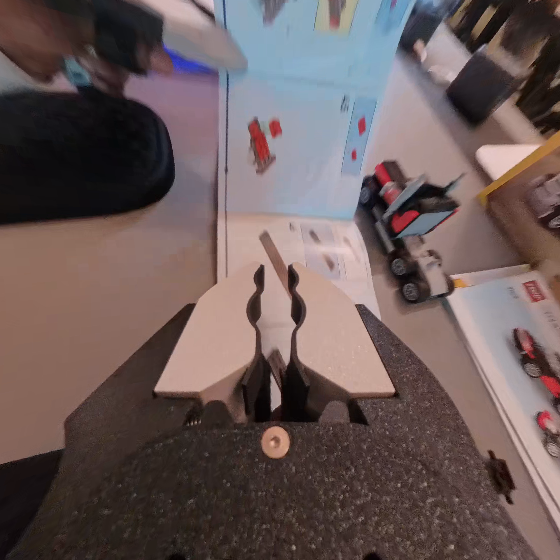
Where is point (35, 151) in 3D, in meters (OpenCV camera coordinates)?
(-0.179, -0.095, 0.172)

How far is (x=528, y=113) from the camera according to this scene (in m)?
1.617

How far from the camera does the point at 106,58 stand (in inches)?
5.74

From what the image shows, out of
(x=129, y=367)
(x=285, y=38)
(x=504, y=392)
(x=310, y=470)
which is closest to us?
(x=310, y=470)

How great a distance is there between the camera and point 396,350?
77 millimetres

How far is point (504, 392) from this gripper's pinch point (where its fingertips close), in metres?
0.208

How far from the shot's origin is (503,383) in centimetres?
18.9

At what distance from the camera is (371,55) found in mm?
160

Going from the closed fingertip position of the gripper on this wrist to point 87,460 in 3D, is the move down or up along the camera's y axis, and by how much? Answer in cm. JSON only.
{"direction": "down", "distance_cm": 4.7}

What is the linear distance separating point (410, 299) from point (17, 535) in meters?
0.258

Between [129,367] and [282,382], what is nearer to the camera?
[129,367]

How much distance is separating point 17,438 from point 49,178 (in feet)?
0.534

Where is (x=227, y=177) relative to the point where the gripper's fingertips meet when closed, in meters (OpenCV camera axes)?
(-0.042, -0.078, 0.052)

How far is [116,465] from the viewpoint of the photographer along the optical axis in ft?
0.162

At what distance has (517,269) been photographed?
24.5 centimetres

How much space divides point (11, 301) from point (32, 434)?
0.267 feet

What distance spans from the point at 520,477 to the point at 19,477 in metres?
0.297

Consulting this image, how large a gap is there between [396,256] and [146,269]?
0.205 meters

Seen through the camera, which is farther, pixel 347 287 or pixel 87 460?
pixel 347 287

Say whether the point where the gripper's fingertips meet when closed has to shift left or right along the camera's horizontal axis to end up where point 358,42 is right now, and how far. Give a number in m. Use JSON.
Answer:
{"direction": "right", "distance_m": 0.054}

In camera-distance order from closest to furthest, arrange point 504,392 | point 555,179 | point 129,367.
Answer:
point 129,367
point 504,392
point 555,179

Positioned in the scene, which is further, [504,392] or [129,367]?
[504,392]

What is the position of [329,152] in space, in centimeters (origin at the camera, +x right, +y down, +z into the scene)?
(4.1, -10.6, 19.5)

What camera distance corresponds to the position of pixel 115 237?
0.584 feet

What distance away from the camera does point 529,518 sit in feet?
0.508

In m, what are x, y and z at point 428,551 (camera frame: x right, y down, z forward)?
(0.024, 0.043, 0.038)

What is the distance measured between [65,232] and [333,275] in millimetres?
208
